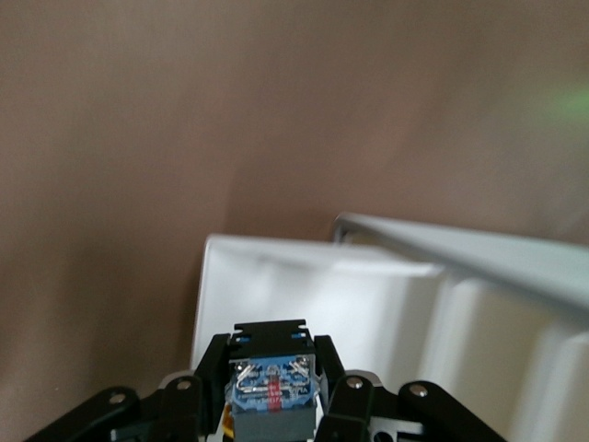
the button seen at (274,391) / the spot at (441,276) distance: 0.135 m
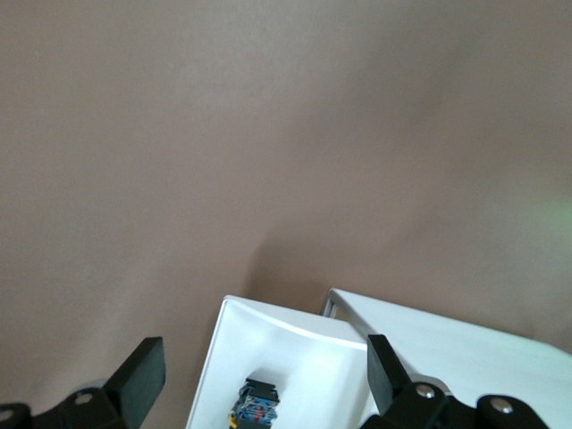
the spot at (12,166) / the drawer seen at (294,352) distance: 0.344 m
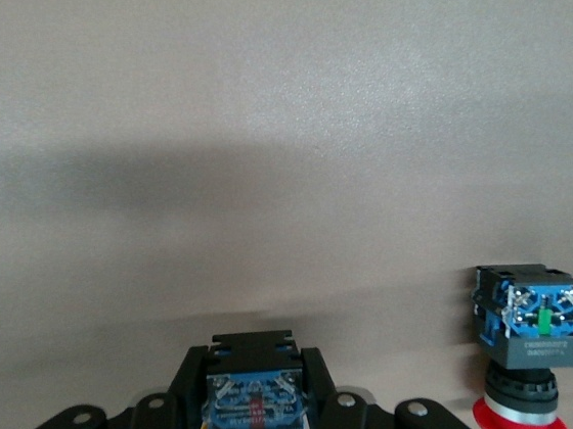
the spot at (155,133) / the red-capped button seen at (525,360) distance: 0.180 m
